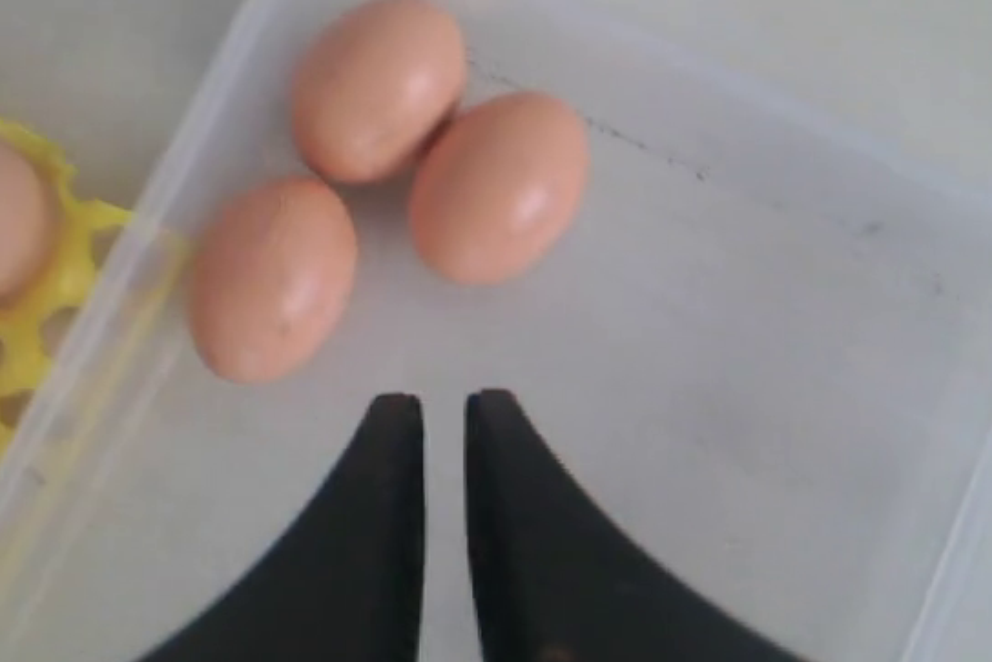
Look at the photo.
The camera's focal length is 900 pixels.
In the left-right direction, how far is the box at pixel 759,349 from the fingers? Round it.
Right: 10 cm.

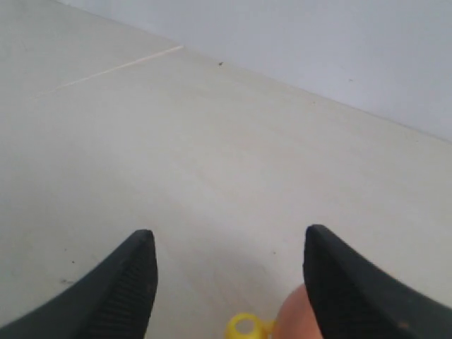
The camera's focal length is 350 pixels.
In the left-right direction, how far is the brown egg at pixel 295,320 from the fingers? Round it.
Right: 3 cm.

